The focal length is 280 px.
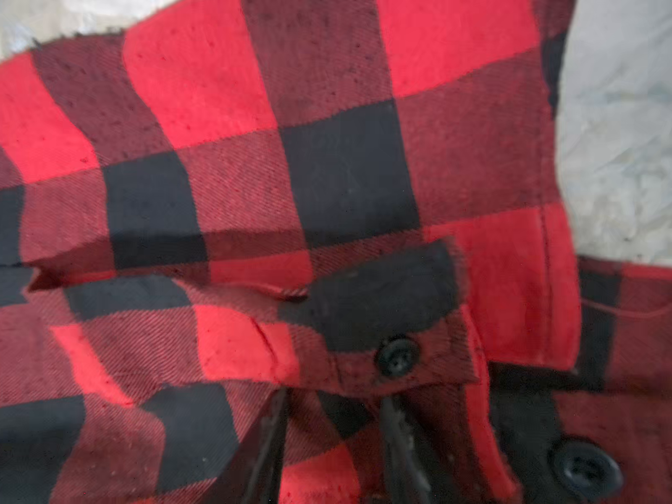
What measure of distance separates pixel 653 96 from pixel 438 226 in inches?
3.02

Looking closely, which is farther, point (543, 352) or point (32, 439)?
point (32, 439)

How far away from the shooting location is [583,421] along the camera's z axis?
87 millimetres

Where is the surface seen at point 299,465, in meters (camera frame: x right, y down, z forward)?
(-0.012, 0.064, 0.091)

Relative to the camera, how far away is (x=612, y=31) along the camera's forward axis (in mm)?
91

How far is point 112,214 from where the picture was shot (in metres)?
0.106

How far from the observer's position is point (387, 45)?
9.0 cm

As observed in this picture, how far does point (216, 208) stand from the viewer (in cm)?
10.2

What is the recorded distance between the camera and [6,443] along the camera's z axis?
4.45 inches

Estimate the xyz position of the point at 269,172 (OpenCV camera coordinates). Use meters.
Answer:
(-0.024, -0.026, 0.099)

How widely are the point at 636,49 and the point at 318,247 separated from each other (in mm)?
117

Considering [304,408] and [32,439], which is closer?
[304,408]

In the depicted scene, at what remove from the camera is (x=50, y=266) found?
0.111 m

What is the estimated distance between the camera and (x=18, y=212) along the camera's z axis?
11.1 centimetres

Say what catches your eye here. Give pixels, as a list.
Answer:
- buttoned cuff (397,355)

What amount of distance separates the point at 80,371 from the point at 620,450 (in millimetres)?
179

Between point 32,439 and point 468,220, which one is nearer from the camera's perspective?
point 468,220

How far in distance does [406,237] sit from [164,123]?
0.096 m
